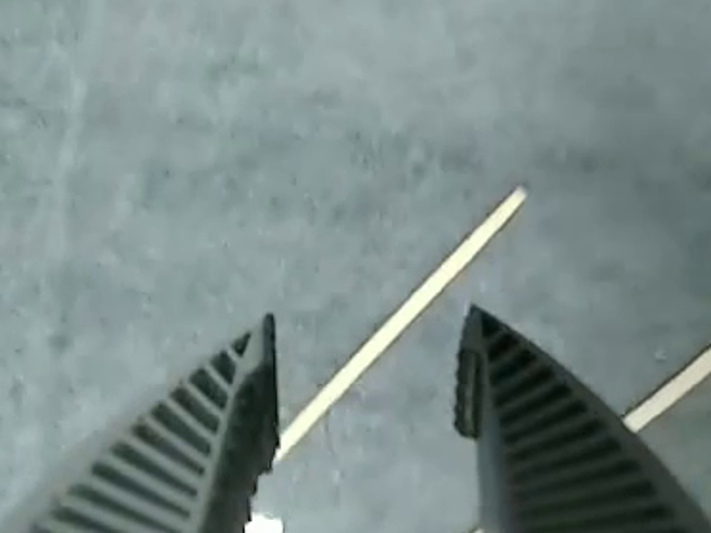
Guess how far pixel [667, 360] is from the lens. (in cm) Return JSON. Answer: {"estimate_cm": 28.5}
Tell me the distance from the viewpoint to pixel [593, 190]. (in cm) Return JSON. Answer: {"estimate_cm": 28.8}
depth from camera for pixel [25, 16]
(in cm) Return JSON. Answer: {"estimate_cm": 30.3}
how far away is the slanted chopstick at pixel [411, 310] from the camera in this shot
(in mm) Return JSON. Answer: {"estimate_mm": 289}
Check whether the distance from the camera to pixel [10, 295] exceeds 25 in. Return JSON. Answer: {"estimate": false}
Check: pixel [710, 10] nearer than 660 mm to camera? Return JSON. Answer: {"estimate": true}
